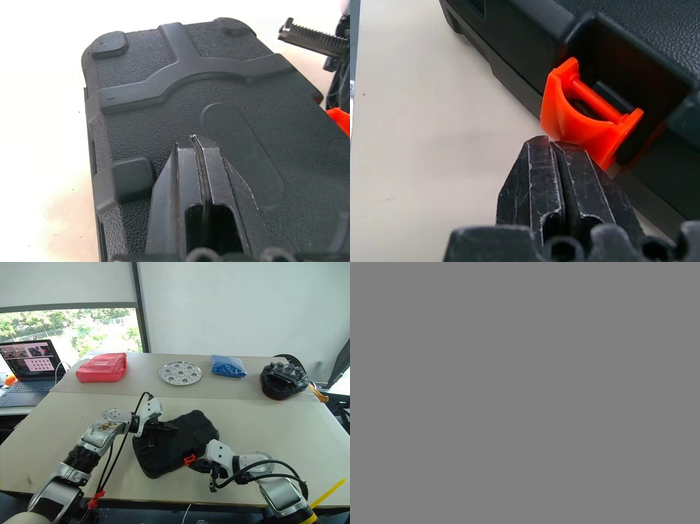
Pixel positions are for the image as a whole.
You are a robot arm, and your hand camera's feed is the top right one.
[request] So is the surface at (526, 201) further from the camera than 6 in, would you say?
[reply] No.
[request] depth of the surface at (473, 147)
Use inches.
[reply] Roughly 5.4 in.
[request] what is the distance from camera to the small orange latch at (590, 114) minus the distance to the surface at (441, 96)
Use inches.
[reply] Roughly -2.2 in.
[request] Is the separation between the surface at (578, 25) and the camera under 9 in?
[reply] Yes.
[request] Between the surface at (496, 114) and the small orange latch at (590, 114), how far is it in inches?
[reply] Roughly 2.4 in.
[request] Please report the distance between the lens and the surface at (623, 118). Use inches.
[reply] Roughly 3.6 in.
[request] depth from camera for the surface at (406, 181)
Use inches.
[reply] Roughly 5.1 in.
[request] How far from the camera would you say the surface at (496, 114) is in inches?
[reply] Roughly 5.8 in.
